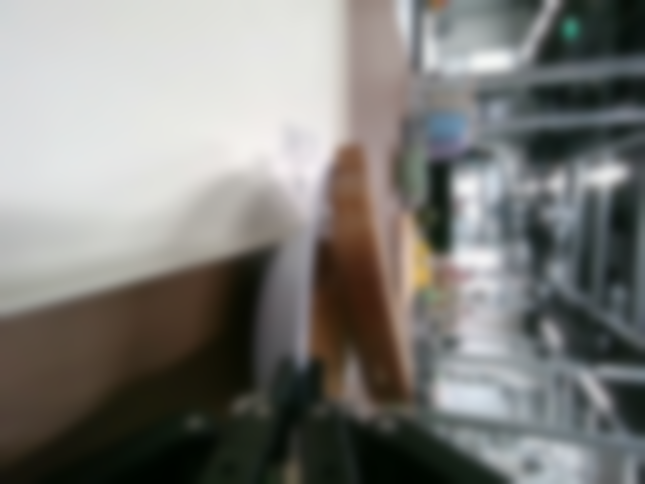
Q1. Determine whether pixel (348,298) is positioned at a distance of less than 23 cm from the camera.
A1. yes

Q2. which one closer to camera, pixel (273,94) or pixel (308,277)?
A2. pixel (308,277)

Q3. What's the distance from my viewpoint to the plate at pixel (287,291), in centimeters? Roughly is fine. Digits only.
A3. 17

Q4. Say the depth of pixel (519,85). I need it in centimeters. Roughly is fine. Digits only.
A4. 118

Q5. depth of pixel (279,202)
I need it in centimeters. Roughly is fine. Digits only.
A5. 28

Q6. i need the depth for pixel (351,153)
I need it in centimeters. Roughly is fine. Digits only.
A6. 20

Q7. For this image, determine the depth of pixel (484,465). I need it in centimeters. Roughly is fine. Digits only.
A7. 9

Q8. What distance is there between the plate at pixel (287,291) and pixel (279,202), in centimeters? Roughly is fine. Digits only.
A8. 12

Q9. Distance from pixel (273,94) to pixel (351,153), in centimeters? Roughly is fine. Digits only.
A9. 10

